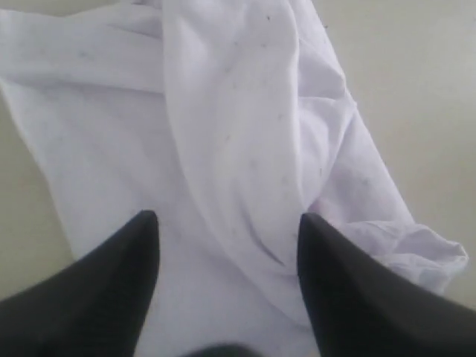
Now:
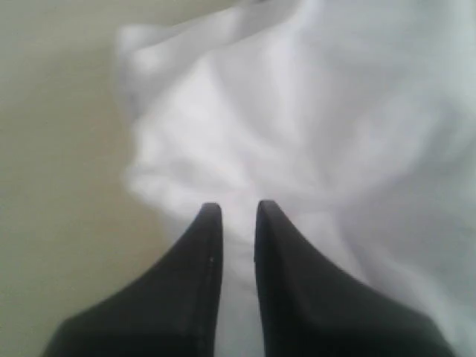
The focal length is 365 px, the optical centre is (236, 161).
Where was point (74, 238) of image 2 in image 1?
out of view
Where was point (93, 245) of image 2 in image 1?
out of view
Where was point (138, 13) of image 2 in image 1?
out of view
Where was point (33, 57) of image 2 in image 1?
out of view
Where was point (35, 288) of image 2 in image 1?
out of view
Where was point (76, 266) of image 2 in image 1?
out of view
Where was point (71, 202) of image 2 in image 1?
out of view
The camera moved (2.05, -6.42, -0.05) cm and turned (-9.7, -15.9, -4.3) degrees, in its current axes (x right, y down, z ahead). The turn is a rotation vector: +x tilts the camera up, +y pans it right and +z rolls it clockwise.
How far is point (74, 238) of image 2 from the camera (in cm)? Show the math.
In image 1: out of view, so can't triangulate
Depth by eye ≈ 28.0 cm
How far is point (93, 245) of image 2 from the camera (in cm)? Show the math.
In image 1: out of view, so can't triangulate
Depth by eye ≈ 28.0 cm
